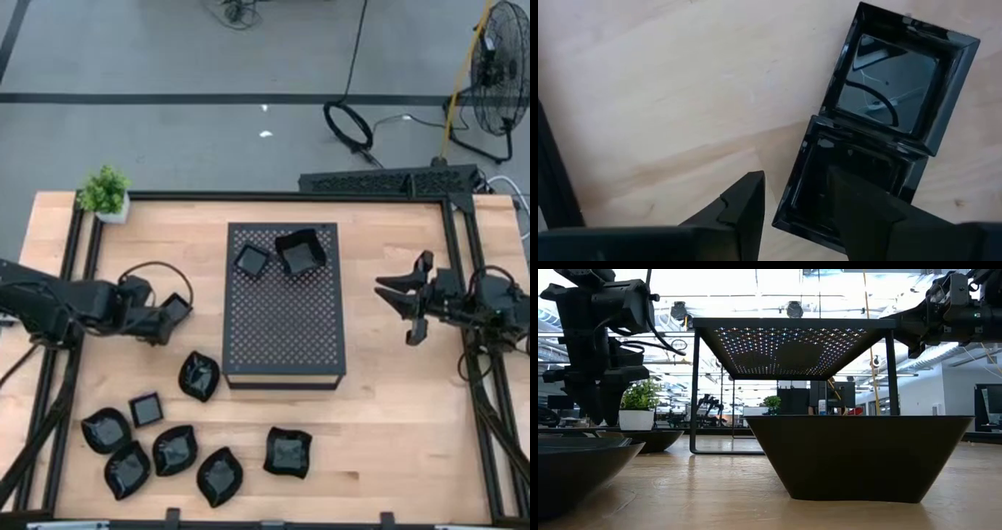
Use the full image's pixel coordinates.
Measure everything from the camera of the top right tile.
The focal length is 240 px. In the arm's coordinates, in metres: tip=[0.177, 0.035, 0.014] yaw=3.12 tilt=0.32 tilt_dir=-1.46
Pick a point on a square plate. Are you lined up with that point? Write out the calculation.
Square plate: pixel (817, 174)
Going straight down, the gripper lands at: (792, 166)
Offset right in the picture ≈ 0.014 m
Offset up in the picture ≈ -0.005 m
Picture right, in the arm's axes = (cos(yaw), sin(yaw)) = (cos(3.12), sin(3.12)) = (-1.000, 0.022)
Picture up, in the arm's axes = (-sin(yaw), cos(yaw)) = (-0.022, -1.000)
Move = offset right · picture right + offset up · picture up = 0.014 · (-1.000, 0.022) + (-0.005) · (-0.022, -1.000) = (-0.014, 0.005) m
Target = tip + move = (0.177, 0.035) + (-0.014, 0.005) = (0.163, 0.040) m
Length of the move = √((-0.014)² + 0.005²) = 0.015 m
Lined up (within 0.02 m)? 0.015 < 0.02, so yes
